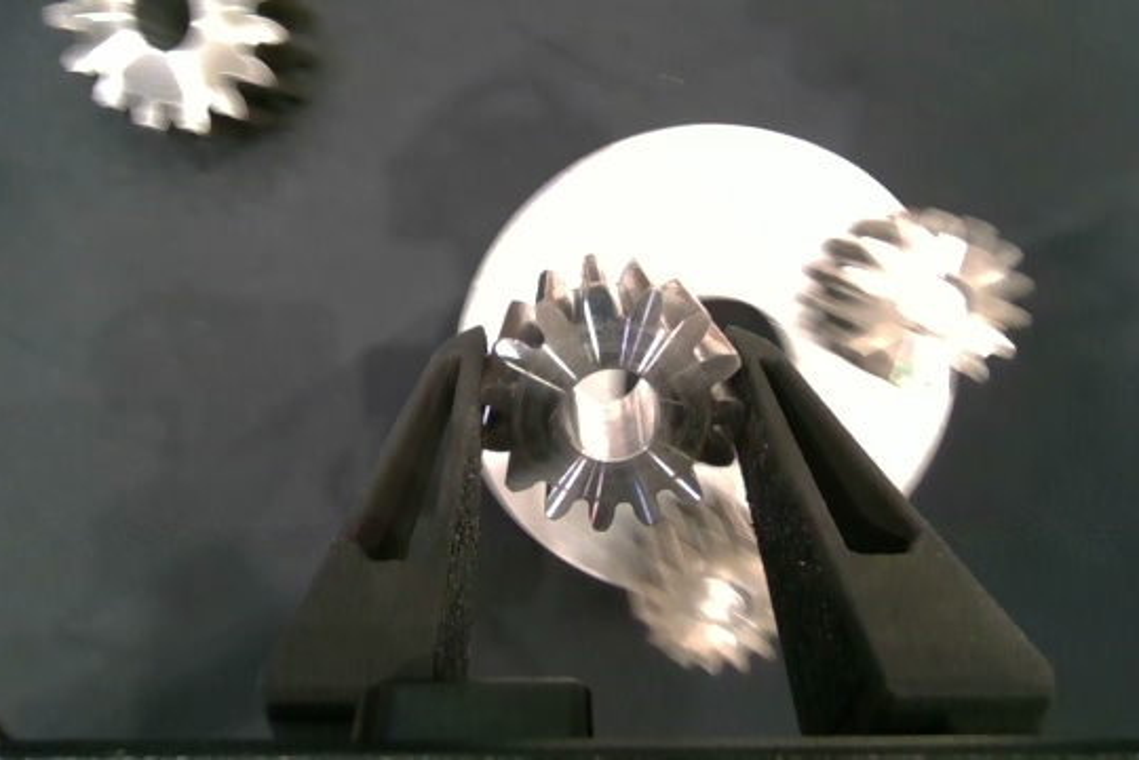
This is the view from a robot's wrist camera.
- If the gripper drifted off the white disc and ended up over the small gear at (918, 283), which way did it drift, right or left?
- Right.
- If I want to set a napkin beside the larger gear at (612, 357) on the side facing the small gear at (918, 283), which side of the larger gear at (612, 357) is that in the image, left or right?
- Right.
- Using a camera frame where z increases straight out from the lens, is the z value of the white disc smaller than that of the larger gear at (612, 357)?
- No.
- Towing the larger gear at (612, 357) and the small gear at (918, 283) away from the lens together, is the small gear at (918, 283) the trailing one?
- No.
